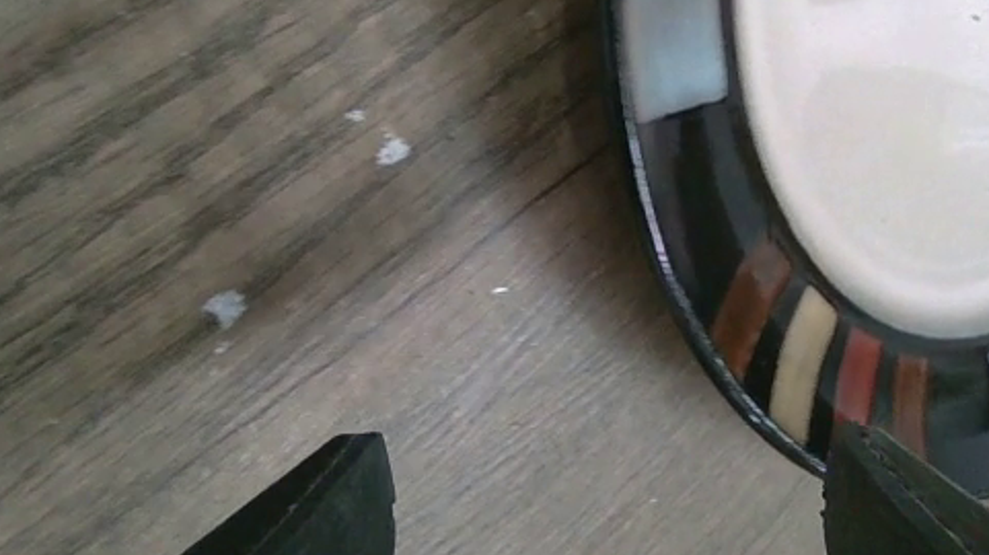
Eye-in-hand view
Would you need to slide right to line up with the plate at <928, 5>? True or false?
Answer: true
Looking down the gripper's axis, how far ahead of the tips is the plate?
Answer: 9.3cm
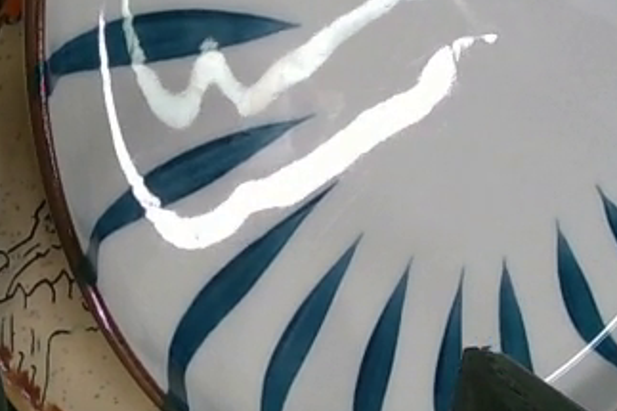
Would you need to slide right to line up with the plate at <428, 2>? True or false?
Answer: true
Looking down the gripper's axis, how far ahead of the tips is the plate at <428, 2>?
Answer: 7.4cm
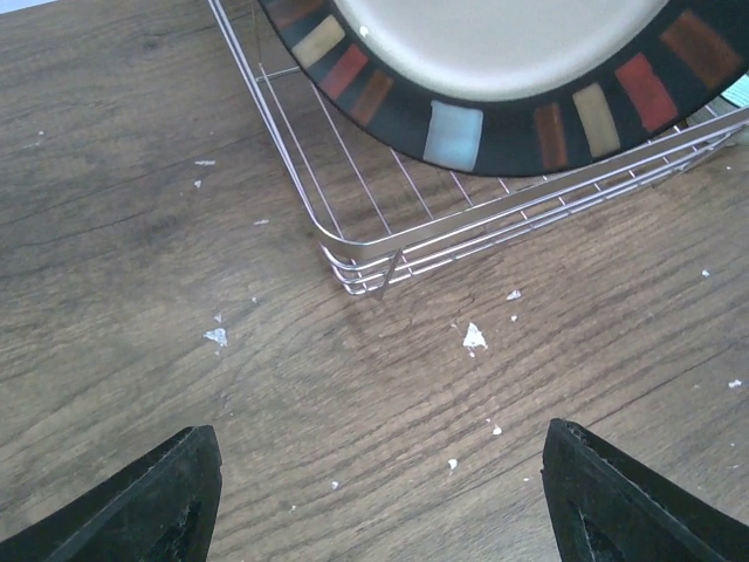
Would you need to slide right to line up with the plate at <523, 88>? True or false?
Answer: true
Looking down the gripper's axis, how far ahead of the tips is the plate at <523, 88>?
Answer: 13.9cm
